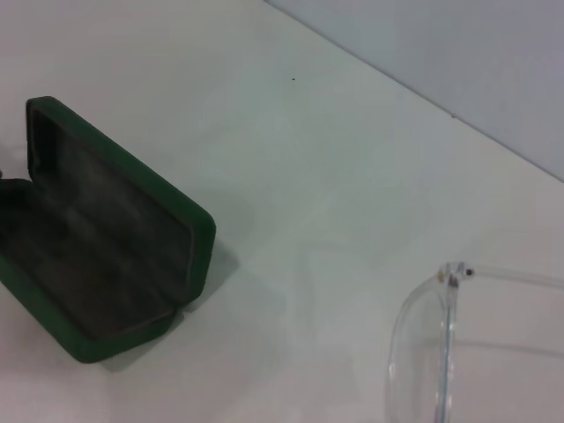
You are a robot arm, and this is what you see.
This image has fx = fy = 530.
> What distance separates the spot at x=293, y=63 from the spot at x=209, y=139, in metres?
approx 0.137 metres
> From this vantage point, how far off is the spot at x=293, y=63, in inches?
Looks like 20.1 inches.
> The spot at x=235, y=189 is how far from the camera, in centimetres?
39.3 centimetres from the camera.
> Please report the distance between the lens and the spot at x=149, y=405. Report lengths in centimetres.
That's 28.1 centimetres.
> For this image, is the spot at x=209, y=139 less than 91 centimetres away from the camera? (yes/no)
Yes
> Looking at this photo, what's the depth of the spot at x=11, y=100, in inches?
Roughly 17.5 inches from the viewpoint.
